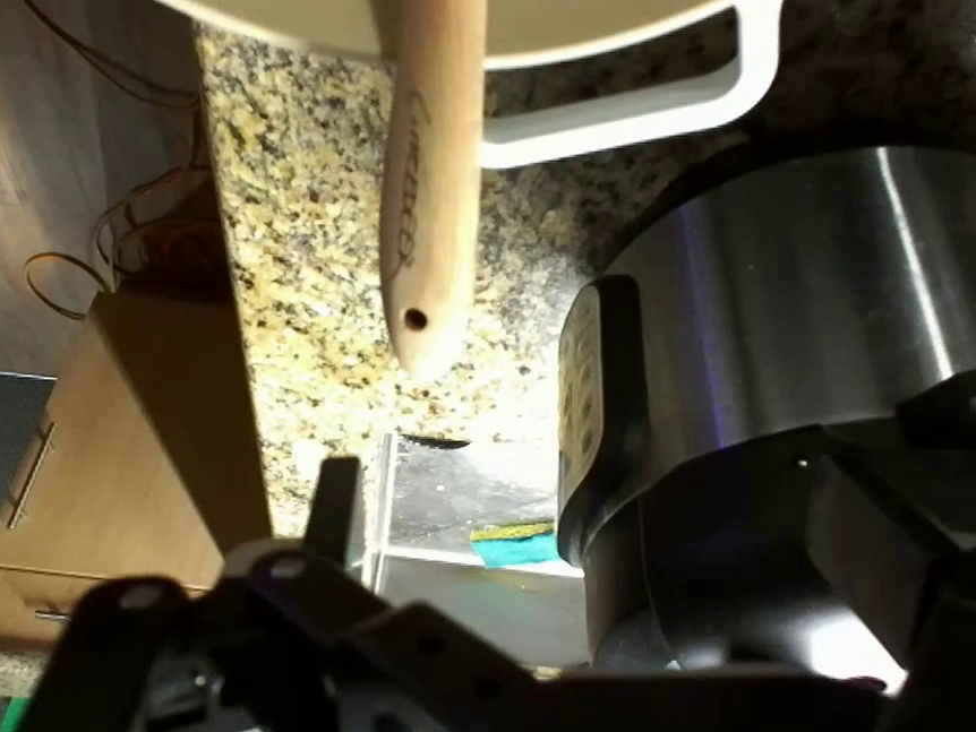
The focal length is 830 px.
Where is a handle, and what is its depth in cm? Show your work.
Pixel: (430, 151)
Edge pixels: (383, 185), (479, 190)
Size in pixels = √((479 − 383)² + (190 − 185)²) = 96 px
Real size ≈ 2.1 cm
Distance from the camera = focal length × real size ÷ size in pixels = 830 × 2.1 ÷ 96 = 18.2 cm
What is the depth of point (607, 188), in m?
0.425
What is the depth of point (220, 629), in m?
0.111
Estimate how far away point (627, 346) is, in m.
0.359
